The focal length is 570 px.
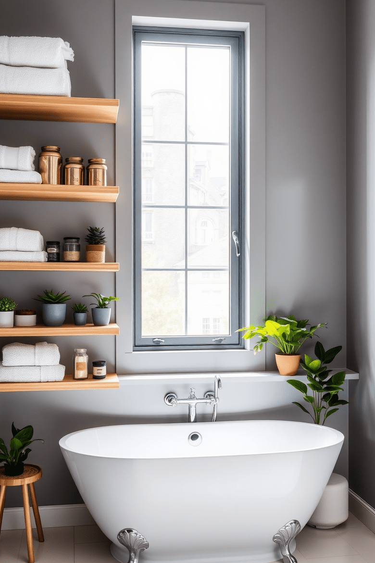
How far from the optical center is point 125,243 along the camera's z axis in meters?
2.85

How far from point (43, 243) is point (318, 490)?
169 centimetres

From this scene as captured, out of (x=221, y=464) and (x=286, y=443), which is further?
(x=286, y=443)

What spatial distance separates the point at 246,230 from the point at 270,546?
152 centimetres

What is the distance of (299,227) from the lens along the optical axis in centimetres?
303

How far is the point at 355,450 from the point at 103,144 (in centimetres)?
204

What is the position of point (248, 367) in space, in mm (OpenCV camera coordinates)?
(320, 450, 2983)

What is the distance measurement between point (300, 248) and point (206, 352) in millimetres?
743

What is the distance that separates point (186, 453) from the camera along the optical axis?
9.09ft

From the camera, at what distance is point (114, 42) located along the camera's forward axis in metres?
2.84

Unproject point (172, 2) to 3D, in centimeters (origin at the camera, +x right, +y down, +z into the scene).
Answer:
(-8, -139, 287)

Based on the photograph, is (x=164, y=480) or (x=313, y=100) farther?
(x=313, y=100)

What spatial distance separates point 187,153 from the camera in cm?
304

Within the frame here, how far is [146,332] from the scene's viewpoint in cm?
300

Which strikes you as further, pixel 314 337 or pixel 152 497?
pixel 314 337

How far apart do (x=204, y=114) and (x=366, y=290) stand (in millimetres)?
1250

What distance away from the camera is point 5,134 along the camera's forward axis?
2.76 meters

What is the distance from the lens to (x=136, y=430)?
9.02 ft

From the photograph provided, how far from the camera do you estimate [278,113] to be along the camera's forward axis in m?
3.00

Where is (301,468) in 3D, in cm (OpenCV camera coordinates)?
(46, 76, 232)

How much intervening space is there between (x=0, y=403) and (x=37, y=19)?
1863 mm
